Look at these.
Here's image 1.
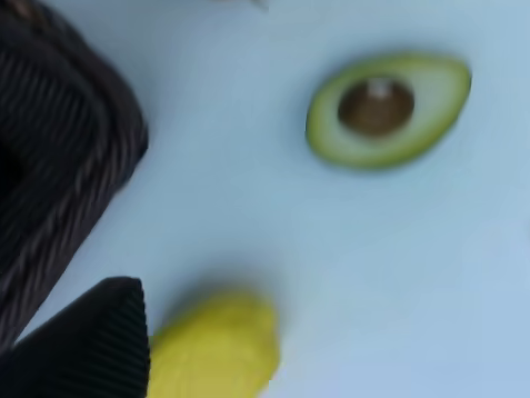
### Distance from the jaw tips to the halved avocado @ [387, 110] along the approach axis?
21.4 cm

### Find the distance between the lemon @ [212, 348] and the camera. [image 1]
33.4 cm

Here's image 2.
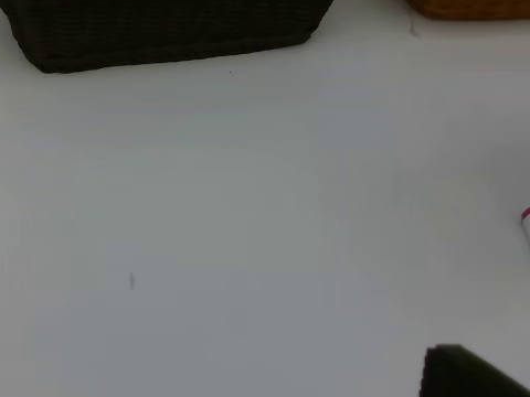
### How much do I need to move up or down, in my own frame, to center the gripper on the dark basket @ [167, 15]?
up 1.1 cm

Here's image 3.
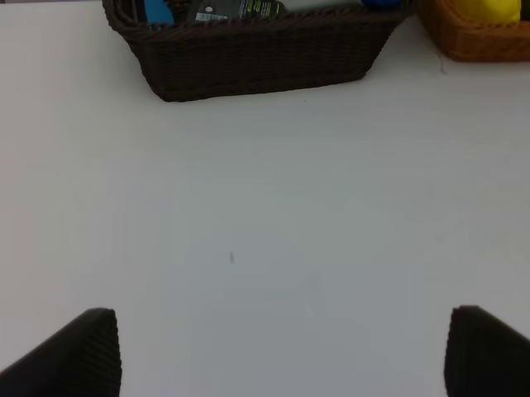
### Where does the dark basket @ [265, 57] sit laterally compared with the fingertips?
left 0.5 cm

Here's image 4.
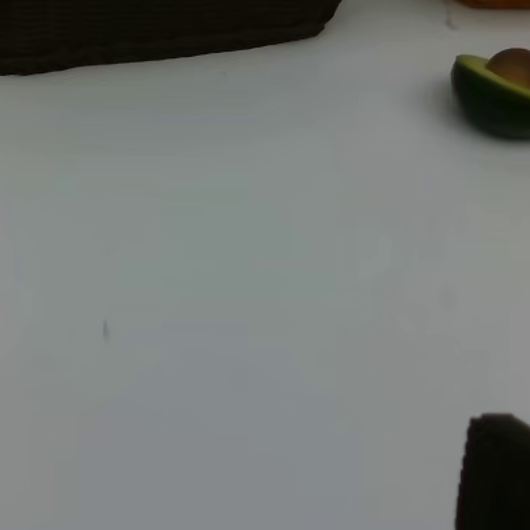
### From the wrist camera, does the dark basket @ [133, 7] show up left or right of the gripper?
left

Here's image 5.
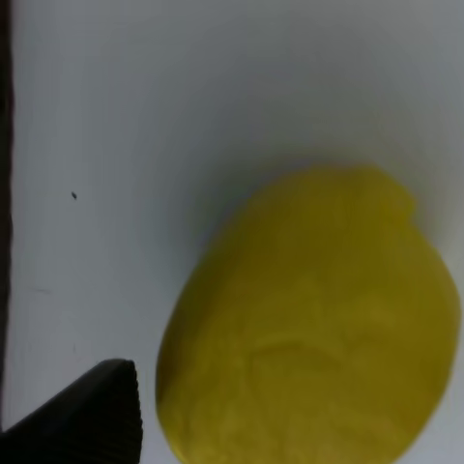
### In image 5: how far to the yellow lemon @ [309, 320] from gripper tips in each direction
left 0.4 cm, up 1.2 cm, forward 0.3 cm

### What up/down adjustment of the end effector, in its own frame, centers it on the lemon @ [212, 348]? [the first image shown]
down 15.2 cm

